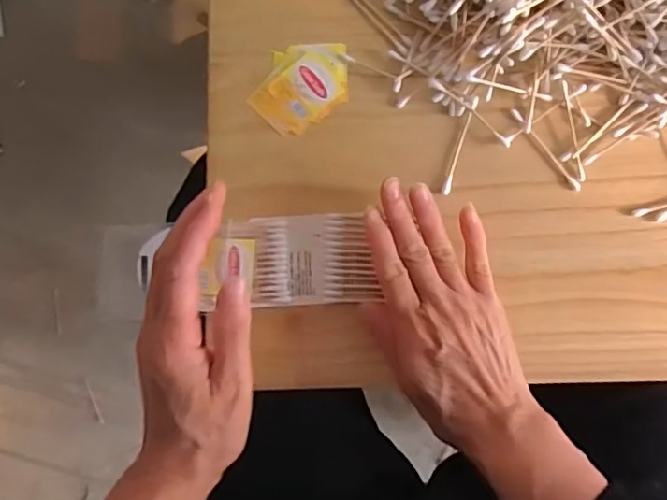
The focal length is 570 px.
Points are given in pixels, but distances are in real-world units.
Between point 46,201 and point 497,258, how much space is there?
2.705 feet

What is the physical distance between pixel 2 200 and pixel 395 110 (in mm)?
786

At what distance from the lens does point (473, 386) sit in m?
0.346

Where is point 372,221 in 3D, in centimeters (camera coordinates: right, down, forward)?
(2.7, -2.0, 36.5)

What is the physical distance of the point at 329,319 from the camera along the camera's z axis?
41.8 cm

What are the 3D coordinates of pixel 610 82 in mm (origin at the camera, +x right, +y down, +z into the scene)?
(195, -117, 373)

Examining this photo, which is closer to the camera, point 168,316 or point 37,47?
point 168,316

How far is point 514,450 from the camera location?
324 mm

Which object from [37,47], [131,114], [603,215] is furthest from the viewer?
[131,114]

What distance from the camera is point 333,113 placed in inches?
15.66

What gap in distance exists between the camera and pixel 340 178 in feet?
1.316

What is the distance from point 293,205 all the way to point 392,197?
0.077 meters

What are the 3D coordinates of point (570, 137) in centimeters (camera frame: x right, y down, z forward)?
(16.7, -7.9, 38.0)

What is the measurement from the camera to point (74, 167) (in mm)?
979

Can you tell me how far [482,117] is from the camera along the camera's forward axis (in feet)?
1.265

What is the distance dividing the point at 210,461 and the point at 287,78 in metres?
0.248

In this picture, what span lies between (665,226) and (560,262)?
7.6 centimetres

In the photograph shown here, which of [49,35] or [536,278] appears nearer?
[536,278]

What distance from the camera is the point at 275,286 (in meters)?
0.406

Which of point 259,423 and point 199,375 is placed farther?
point 259,423

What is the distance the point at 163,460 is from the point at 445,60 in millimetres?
296

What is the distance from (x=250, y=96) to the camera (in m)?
0.405

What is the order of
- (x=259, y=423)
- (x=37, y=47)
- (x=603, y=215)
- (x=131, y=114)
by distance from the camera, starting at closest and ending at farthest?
(x=603, y=215), (x=259, y=423), (x=37, y=47), (x=131, y=114)
